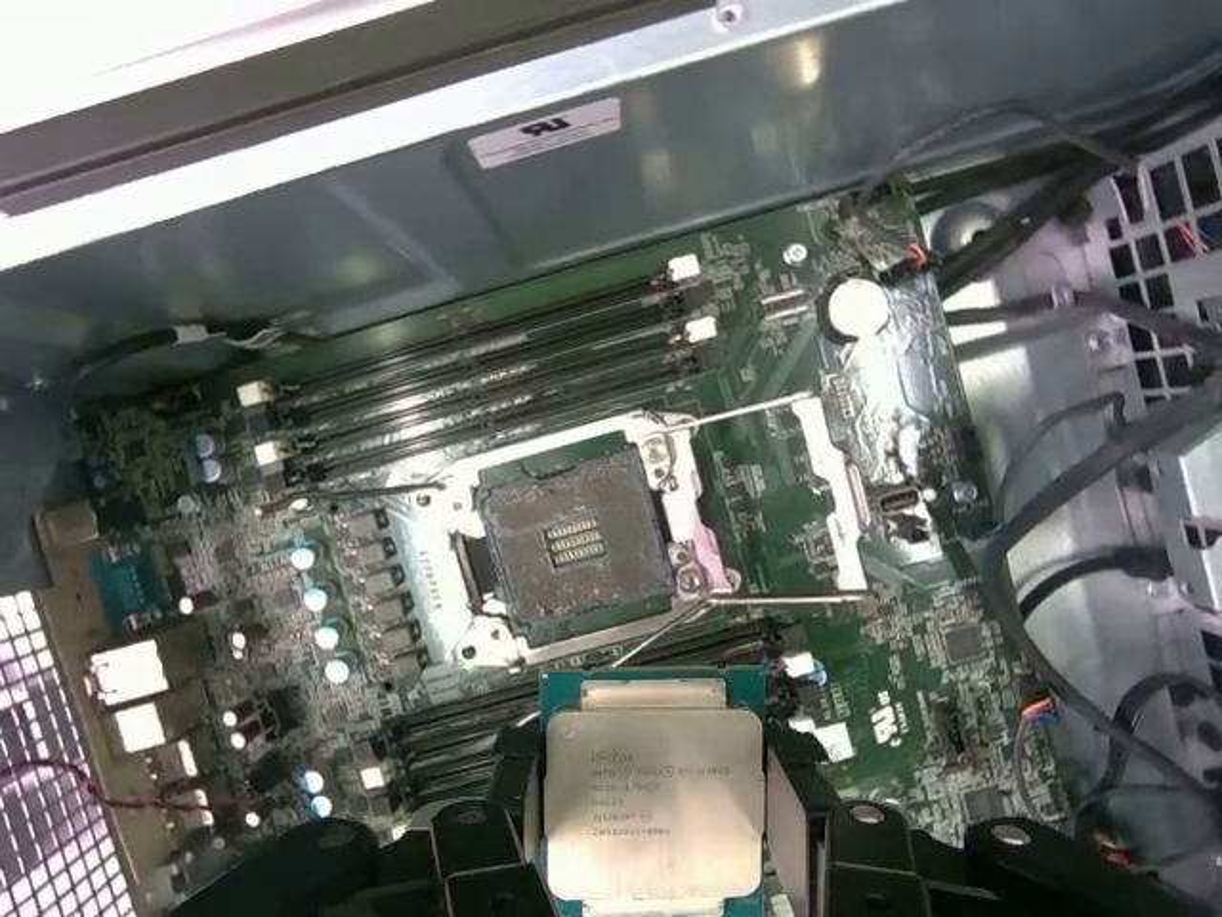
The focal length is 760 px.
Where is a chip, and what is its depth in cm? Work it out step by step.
Position in the image: (575, 535)
Opposite edges: (493, 561), (658, 519)
Size in the image = sqrt((658 - 493)^2 + (561 - 519)^2) = 170 px
Real size: about 5.9 cm
Depth = focal length * real size / size in the image = 760 * 5.9 / 170 = 26.4 cm
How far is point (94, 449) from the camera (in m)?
0.27
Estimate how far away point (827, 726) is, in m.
0.27
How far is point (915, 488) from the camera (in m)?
0.25
